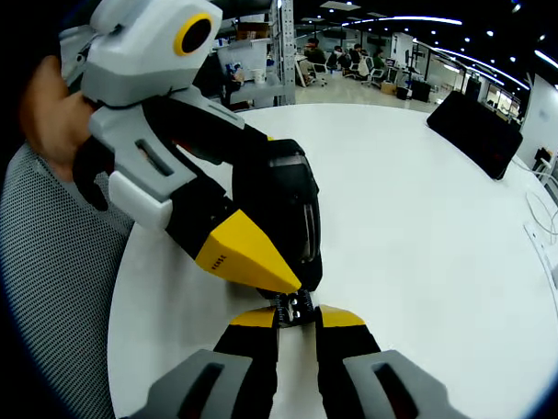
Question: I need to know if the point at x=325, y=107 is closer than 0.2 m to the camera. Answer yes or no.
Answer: no

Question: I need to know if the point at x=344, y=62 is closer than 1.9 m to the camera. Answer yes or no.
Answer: no

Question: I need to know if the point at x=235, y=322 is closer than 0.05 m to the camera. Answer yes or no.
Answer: no

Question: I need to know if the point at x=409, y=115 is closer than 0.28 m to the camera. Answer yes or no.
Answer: no

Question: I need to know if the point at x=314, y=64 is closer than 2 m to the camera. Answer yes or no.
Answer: no

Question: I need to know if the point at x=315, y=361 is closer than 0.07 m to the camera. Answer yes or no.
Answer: no

